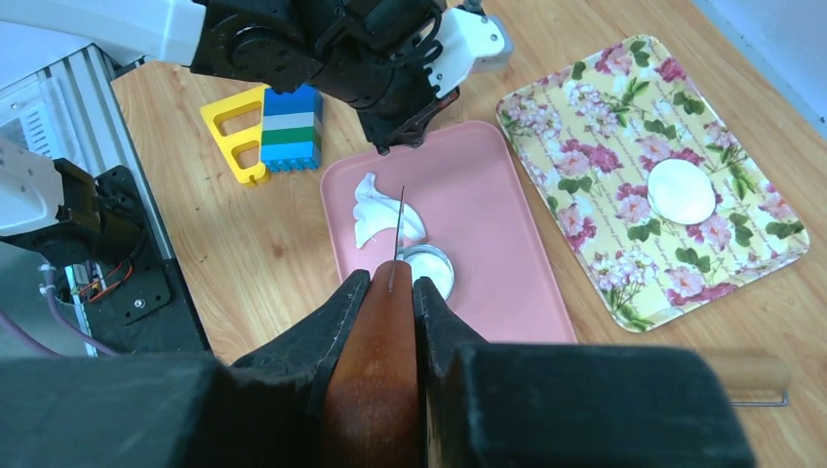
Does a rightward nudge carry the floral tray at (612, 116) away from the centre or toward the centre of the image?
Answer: away from the centre
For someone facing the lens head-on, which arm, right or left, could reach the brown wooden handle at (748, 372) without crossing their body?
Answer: left
